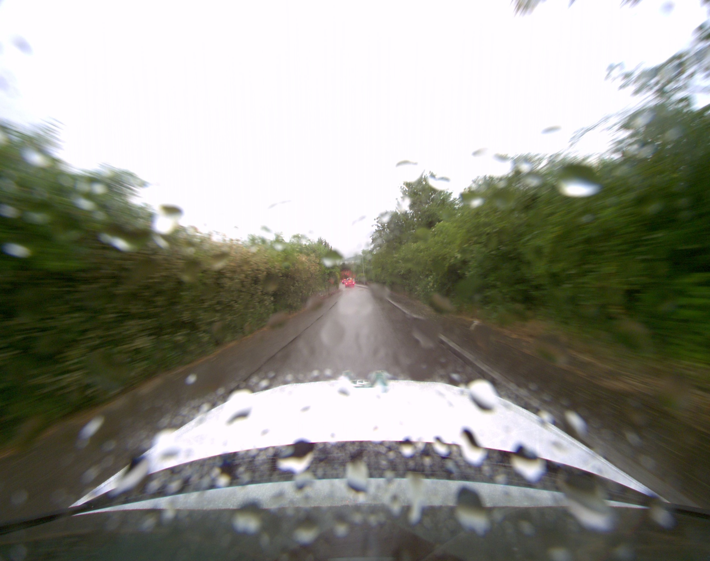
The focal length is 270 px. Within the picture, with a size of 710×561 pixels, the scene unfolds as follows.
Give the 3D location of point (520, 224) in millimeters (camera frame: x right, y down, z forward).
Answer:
(2882, -965, 4780)

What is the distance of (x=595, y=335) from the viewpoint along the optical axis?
4.18m

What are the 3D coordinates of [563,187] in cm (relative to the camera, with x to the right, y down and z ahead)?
(308, -137, 403)

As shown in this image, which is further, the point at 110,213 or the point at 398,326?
the point at 398,326

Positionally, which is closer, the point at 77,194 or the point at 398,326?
the point at 77,194

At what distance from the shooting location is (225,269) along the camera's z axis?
575 cm

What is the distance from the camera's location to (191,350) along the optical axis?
5.17 meters

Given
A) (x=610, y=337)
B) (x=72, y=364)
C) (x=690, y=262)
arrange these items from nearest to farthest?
1. (x=72, y=364)
2. (x=690, y=262)
3. (x=610, y=337)

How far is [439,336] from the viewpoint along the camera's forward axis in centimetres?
654

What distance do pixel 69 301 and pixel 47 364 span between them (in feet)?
2.27

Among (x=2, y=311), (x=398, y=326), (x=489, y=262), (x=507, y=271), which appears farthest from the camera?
(x=398, y=326)

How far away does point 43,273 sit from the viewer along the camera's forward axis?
2578mm

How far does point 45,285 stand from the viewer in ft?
9.00

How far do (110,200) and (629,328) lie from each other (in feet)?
21.3

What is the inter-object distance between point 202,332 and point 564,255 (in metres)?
6.92

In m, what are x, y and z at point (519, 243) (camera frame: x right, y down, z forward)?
(3.39, -0.75, 5.65)

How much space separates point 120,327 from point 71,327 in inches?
27.1

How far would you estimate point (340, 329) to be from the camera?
338 inches

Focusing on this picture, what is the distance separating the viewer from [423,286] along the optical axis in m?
13.7

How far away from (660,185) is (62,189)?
6360 millimetres

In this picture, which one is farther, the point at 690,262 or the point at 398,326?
the point at 398,326

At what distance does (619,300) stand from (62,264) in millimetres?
6642

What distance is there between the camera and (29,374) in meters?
2.61
